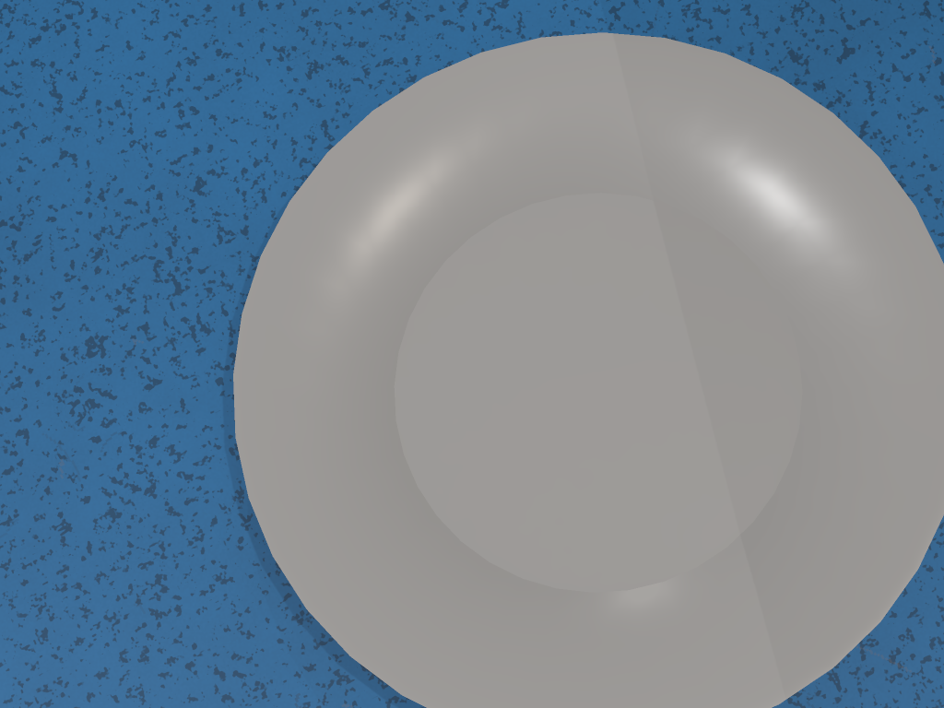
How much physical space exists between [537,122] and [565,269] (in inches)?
1.46

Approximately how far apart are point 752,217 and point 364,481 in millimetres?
115

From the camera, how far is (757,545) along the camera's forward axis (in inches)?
23.41

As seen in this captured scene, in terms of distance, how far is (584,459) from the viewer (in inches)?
23.81

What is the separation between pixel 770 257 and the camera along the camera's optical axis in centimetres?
61.0

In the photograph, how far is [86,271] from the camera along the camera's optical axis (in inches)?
24.76

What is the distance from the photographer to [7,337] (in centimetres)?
62.7

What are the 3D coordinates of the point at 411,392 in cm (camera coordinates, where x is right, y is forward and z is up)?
(-1.5, 61.2, -0.9)

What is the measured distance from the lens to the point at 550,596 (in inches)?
23.50

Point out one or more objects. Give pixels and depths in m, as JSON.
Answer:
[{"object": "plate", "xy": [596, 383], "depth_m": 0.608}]

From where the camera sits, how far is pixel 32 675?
23.93 inches

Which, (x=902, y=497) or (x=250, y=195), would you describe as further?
(x=250, y=195)

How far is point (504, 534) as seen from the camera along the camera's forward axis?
0.602 m

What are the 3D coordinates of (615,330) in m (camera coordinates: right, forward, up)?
(0.035, 0.611, 0.006)

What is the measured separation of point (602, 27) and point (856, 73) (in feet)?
0.213

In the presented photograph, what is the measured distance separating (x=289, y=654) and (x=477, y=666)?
0.158 ft
